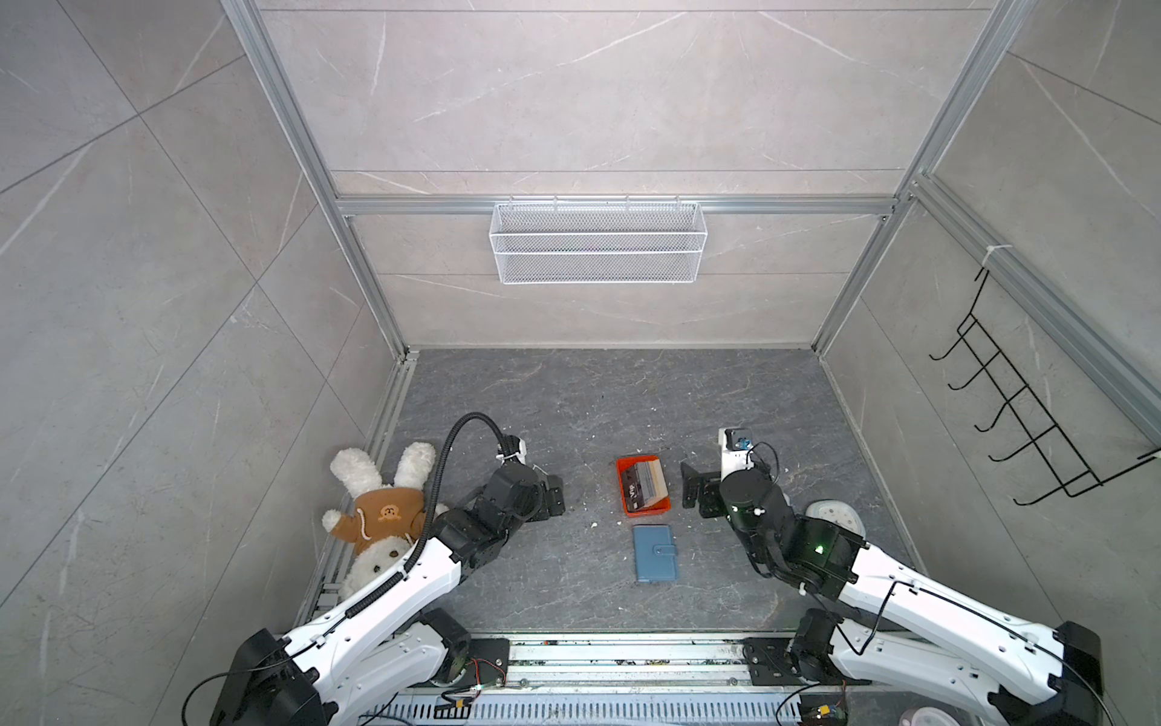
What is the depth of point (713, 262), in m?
1.06
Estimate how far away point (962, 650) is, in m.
0.45
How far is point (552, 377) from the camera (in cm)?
116.9
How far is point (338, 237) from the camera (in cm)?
96.7
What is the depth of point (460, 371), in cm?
118.3
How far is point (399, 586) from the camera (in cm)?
49.4
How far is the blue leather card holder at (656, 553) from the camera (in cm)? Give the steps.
True size ~ 11.4 cm
Opposite edges: (656, 523), (656, 583)
Size in pixels = 583 - 523 = 60 px
Focal length ~ 440 px
Distance = focal length * true size / size in pixels = 440 * 11.4 / 60 = 83.6 cm
